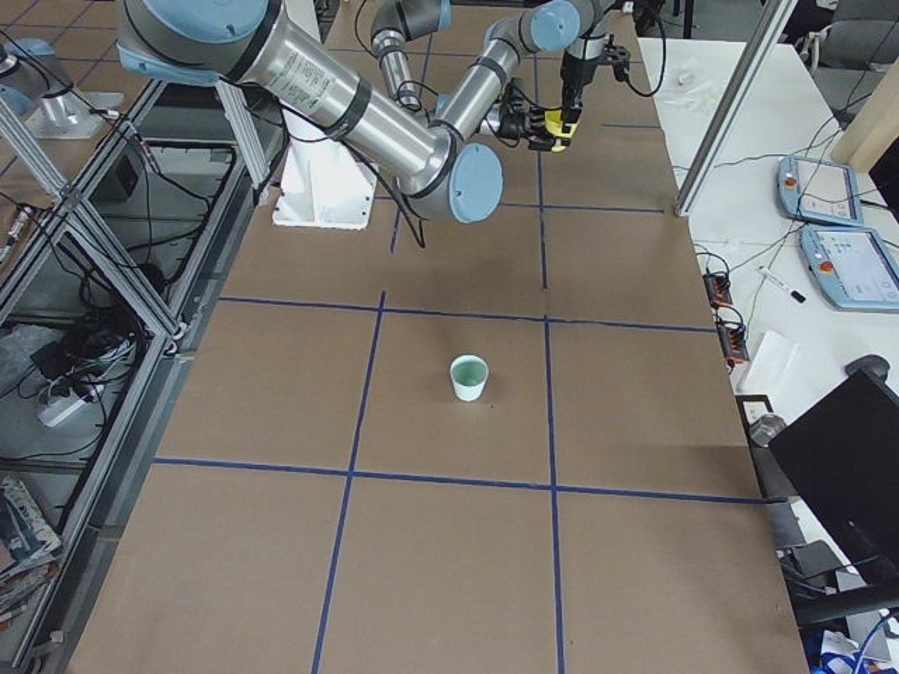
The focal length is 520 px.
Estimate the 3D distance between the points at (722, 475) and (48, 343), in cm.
231.8
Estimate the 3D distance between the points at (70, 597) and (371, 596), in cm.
137.7
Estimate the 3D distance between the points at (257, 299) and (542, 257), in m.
0.72
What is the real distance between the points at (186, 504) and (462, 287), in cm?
75.6
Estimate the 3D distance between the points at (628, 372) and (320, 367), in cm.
68.6
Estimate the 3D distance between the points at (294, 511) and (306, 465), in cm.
9.0
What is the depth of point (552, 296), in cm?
127.5
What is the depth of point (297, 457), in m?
1.04
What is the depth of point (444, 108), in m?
0.96
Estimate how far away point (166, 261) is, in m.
2.30
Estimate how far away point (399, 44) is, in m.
1.43
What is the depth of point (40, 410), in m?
1.87
